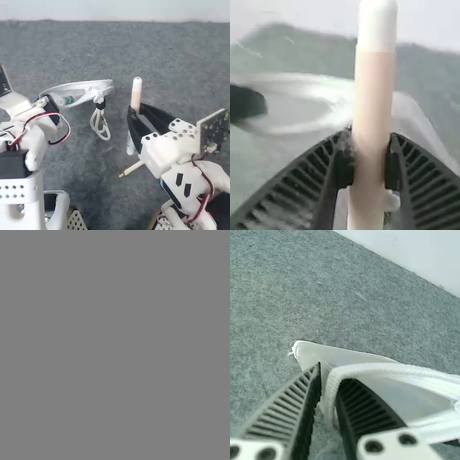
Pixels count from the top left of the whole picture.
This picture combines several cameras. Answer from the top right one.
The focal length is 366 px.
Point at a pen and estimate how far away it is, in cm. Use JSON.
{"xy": [372, 82], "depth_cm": 12.0}
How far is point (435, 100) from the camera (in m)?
0.559
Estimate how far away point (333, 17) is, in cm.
79.4
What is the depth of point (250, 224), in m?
0.082
